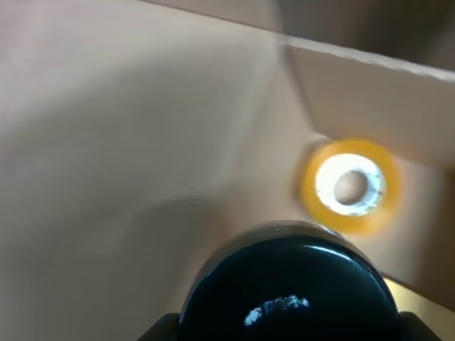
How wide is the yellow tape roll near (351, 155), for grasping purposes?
5.8 centimeters
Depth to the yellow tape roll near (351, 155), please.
24.9 centimeters
